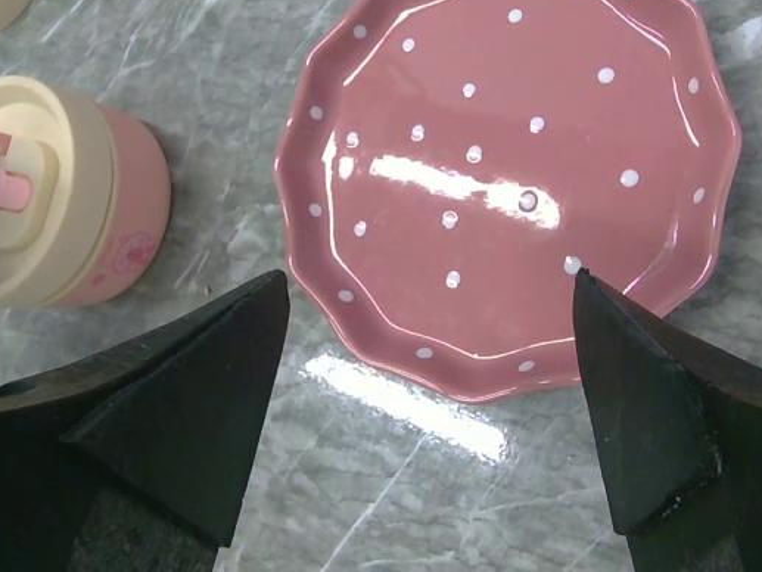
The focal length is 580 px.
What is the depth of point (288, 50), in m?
0.310
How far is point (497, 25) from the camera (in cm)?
25.7
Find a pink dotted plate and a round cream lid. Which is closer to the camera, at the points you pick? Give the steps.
Pink dotted plate: pixel (513, 121), depth: about 24.8 cm
Round cream lid: pixel (39, 140), depth: about 27.4 cm
Compare the depths: 24.8 < 27.4
Closer to the camera: pink dotted plate
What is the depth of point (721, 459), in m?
0.066
